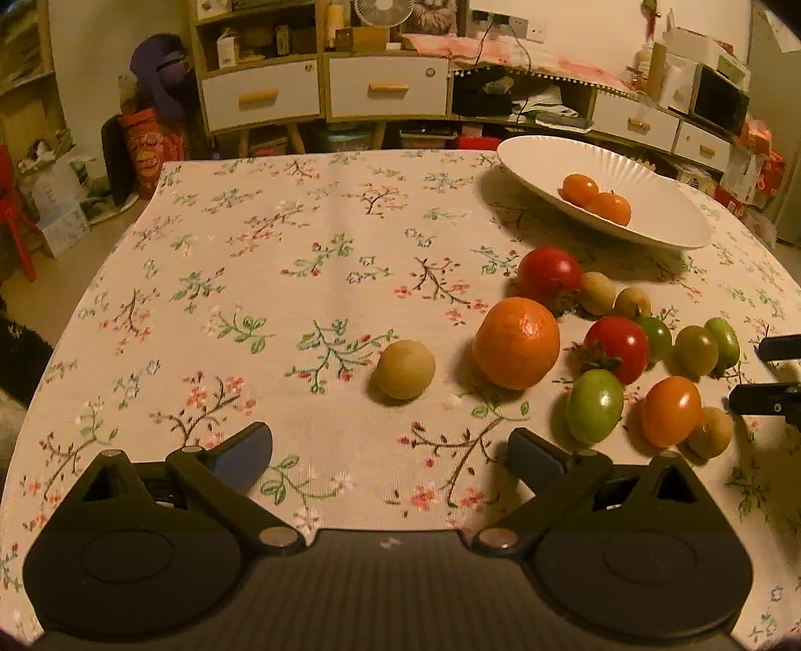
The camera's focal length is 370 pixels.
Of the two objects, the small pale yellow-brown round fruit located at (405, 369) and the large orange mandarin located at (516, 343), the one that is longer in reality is the large orange mandarin.
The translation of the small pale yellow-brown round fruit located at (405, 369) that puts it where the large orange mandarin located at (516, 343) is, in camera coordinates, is 4.6 cm to the right, 1.1 cm up and 0.8 cm back.
